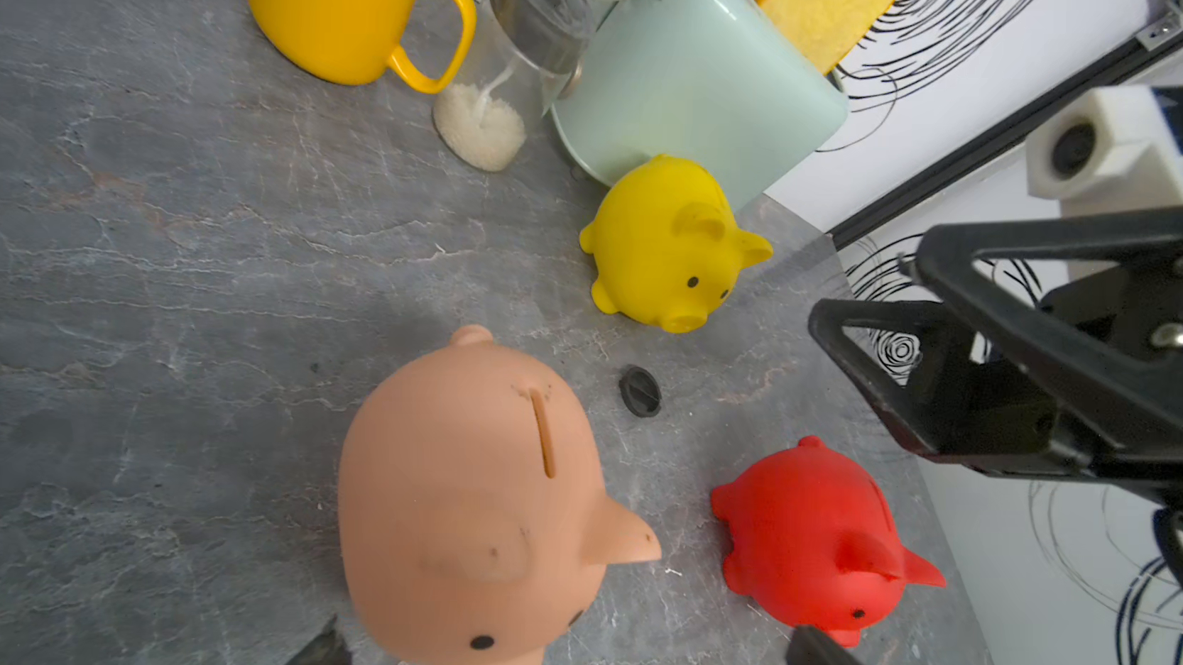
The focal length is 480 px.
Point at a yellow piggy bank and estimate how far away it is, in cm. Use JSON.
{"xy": [667, 242], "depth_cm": 31.2}
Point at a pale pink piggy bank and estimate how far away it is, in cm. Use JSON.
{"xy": [483, 526], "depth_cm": 13.9}
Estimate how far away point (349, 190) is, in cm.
27.5
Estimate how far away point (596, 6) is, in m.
0.352
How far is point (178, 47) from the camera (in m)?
0.246
